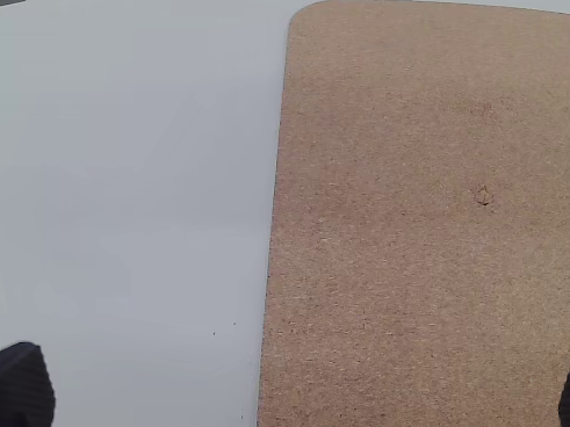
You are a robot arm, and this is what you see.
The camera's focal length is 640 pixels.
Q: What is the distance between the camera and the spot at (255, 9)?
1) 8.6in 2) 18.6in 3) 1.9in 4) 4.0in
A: 2)
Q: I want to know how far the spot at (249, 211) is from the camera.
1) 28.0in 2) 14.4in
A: 2)
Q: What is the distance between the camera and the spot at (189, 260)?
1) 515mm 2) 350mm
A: 2)
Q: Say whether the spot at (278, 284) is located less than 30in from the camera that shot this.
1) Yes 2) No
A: 1)
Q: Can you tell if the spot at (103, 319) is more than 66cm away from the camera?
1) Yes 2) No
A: 2)
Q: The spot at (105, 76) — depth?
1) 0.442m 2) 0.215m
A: 1)
